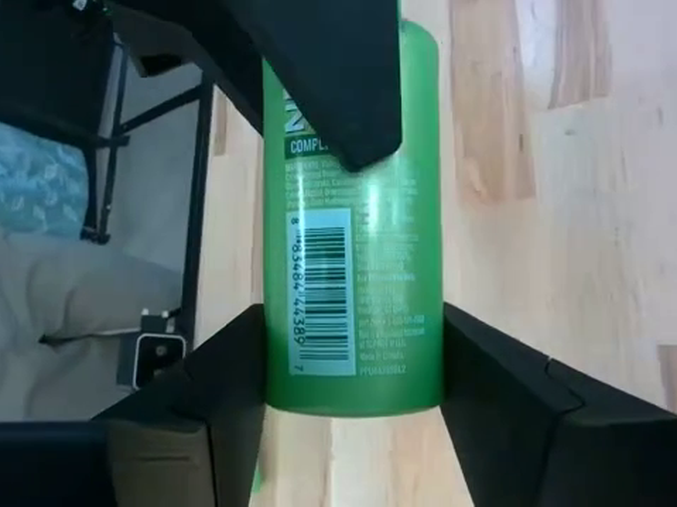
> Please report how much more distance separates the camera from point [164, 170] than from point [346, 290].
A) 3881 mm
B) 1900 mm
C) 7928 mm
B
> what is distance of point [161, 197] to the camera
A) 1950 mm
B) 1025 mm
A
> Taking 200 mm as the threshold, is point [324, 383] beyond it from the camera?
A) Yes
B) No
B
> How much distance separates the camera from point [602, 421]?
A) 107 mm
B) 29 mm
C) 15 mm
D) 56 mm
D
> Where along the depth axis is point [214, 411], counting from the camera?
A) 62 mm
B) 105 mm
C) 22 mm
D) 37 mm
A
> i need the depth for point [482, 95]
A) 192 mm
B) 285 mm
B
